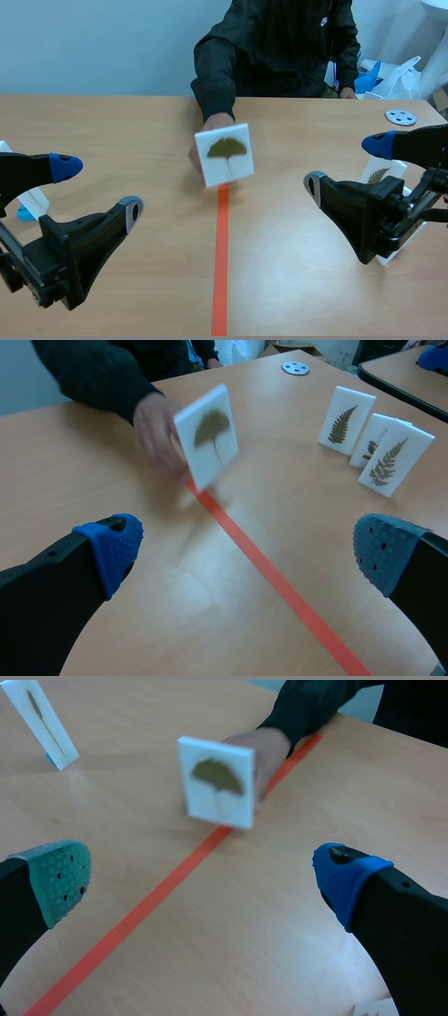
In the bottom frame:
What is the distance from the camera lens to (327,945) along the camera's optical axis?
0.31 metres

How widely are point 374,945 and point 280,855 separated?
0.29 metres

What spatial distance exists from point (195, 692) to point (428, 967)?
70.0 centimetres

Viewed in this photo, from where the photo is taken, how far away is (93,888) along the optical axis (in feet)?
1.16

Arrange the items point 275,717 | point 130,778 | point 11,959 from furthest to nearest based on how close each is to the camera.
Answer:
point 130,778 > point 275,717 > point 11,959

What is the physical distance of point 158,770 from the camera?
481mm

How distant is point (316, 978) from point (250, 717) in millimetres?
499

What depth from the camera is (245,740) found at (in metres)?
0.36

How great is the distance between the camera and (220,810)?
33.6 cm

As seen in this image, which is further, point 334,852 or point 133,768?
point 133,768

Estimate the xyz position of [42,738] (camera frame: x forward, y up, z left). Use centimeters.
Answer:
(42.9, 17.1, 29.6)

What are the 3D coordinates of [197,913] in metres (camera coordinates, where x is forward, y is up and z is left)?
(0.333, -0.081, 0.037)

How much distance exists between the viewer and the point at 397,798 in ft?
1.42

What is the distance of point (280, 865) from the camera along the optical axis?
0.37 m

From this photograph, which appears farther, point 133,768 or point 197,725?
point 197,725

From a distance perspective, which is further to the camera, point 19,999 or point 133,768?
point 133,768

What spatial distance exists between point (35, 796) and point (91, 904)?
24.5 cm

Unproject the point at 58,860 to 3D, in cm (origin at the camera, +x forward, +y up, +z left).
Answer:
(9.8, -0.5, 6.1)

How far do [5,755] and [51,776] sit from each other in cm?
13.0

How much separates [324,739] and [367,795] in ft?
0.50

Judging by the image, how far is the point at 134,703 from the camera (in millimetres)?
613

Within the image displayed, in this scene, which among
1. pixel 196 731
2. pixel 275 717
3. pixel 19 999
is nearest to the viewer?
pixel 19 999

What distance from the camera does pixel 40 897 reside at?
0.09 metres
